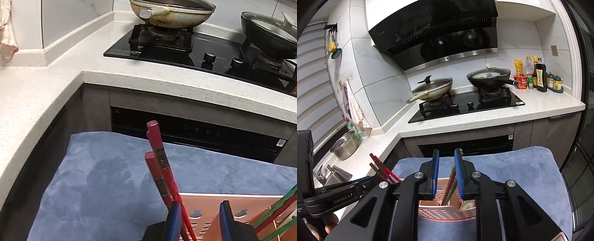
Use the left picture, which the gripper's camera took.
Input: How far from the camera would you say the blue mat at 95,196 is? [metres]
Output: Roughly 0.344 m from the viewpoint.
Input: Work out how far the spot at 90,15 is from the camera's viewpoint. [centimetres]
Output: 78.7 cm, roughly.
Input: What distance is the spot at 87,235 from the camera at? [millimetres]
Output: Roughly 291 mm.
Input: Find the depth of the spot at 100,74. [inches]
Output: The depth is 22.5 in.
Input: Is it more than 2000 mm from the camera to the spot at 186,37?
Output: no
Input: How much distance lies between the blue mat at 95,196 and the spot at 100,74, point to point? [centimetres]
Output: roughly 34.3 cm
